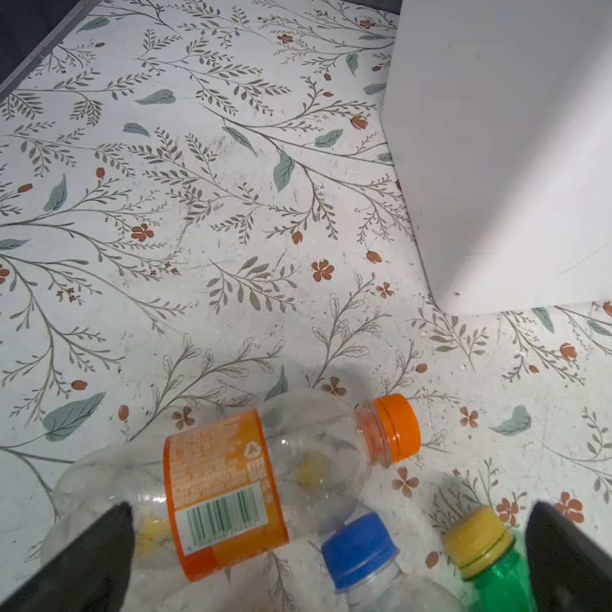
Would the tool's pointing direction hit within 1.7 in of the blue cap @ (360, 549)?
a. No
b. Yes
a
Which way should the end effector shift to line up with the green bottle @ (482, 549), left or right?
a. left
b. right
b
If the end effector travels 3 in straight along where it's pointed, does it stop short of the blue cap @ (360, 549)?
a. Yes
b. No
b
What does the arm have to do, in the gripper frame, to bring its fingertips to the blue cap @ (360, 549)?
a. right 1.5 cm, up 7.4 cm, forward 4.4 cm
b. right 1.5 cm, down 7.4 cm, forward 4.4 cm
b
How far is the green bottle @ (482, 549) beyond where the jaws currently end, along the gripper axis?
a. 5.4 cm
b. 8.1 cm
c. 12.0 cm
a
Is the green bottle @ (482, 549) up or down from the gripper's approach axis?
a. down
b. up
a
